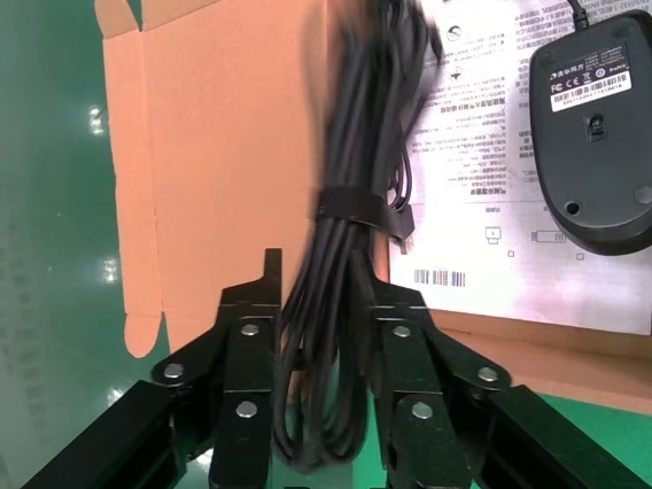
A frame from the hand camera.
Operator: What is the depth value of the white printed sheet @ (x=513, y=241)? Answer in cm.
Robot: 28.3
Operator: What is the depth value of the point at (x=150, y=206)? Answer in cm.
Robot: 40.2
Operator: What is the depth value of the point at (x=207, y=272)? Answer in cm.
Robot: 37.2
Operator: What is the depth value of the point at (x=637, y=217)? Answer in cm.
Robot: 20.9
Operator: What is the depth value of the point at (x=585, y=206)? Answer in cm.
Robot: 22.1
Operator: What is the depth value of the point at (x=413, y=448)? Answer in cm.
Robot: 8.6
